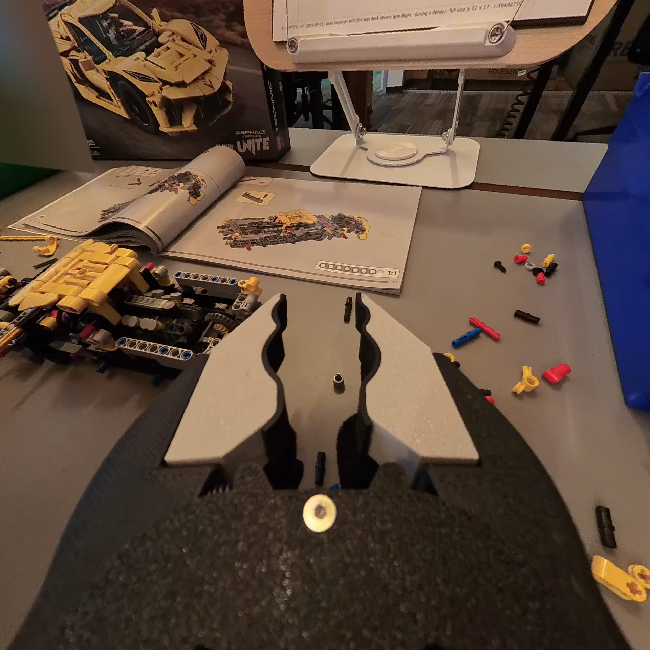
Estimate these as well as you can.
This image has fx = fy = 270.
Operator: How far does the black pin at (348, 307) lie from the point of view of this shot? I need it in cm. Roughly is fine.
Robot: about 23 cm
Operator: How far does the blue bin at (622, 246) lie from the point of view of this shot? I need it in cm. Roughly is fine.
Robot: about 20 cm
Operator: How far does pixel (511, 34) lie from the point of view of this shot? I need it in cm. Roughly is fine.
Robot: about 22 cm
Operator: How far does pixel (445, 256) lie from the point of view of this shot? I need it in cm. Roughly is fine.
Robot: about 26 cm
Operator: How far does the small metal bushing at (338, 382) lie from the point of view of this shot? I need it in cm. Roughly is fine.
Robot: about 18 cm
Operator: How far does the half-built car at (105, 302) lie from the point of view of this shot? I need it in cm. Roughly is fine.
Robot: about 18 cm
